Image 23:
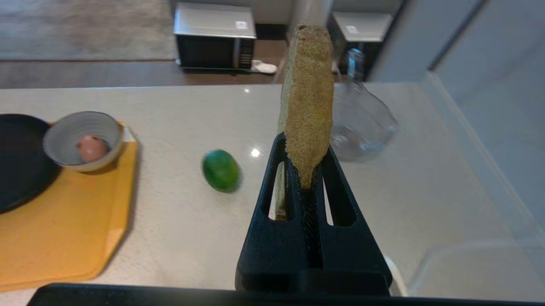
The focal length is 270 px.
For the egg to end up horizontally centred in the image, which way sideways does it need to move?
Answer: Right.
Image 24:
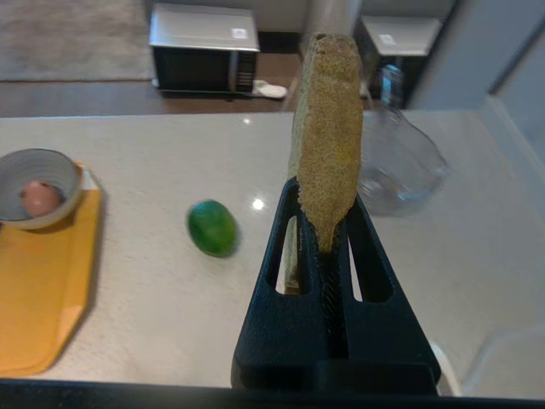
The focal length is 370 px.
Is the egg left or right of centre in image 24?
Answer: Left.
